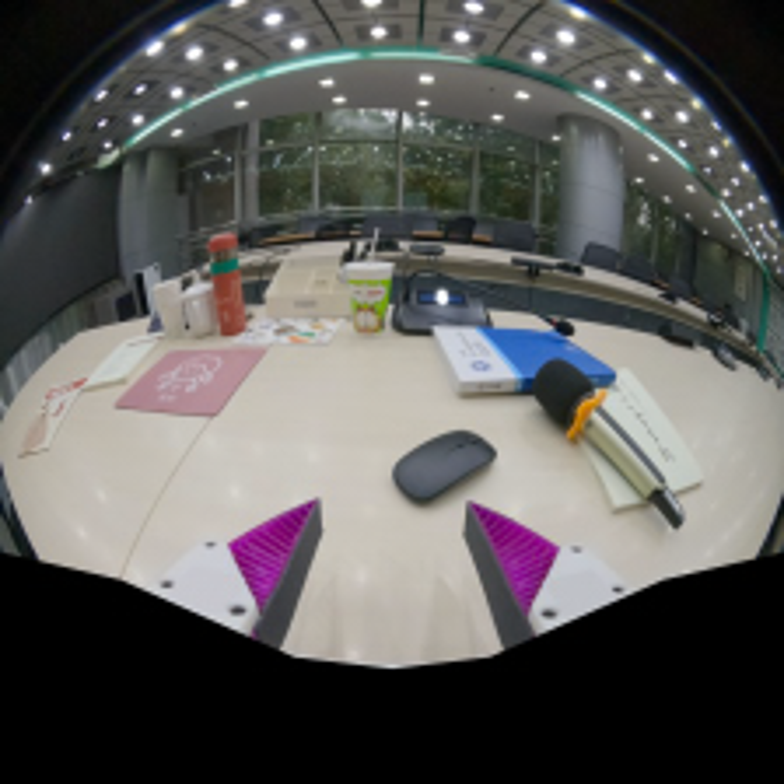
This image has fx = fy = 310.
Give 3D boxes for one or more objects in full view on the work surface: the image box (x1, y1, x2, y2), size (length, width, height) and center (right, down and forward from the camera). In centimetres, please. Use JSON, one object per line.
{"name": "black computer mouse", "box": [392, 430, 497, 504], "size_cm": [10.3, 5.1, 1.8], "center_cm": [5.1, 7.3, 29.5]}

